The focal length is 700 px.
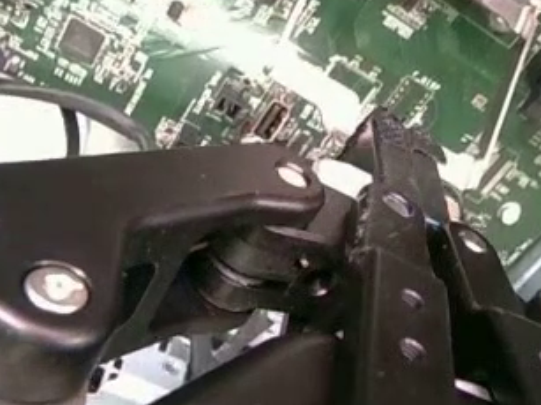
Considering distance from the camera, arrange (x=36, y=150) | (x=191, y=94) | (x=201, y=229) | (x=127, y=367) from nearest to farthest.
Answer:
(x=201, y=229)
(x=127, y=367)
(x=191, y=94)
(x=36, y=150)

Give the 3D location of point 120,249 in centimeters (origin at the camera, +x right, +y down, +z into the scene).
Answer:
(-1.7, 0.5, 8.1)

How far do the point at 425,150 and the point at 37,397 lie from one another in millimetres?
106

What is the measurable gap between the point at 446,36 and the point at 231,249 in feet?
0.41

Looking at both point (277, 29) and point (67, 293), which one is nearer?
point (67, 293)

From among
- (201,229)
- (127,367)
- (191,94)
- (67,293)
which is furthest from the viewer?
(191,94)

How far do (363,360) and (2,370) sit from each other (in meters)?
0.04

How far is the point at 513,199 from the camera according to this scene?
9.10 inches

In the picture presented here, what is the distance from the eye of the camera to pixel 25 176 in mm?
85

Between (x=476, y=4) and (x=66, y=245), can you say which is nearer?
(x=66, y=245)

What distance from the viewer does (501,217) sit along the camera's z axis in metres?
0.23

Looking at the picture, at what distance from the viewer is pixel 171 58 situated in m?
0.21

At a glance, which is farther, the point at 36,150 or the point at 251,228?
the point at 36,150

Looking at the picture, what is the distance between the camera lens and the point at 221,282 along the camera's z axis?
0.356 ft

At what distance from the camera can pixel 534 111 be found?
194 mm

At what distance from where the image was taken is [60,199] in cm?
8.4

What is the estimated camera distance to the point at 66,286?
72 mm

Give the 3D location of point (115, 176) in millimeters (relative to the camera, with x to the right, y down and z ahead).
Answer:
(-20, -3, 93)

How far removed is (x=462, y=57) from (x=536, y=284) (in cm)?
8.4

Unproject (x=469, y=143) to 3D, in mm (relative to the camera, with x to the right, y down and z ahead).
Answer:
(64, -19, 221)

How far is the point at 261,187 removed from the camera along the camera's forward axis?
4.16 inches

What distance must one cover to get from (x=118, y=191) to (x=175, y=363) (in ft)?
0.33

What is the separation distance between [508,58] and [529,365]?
0.14 metres
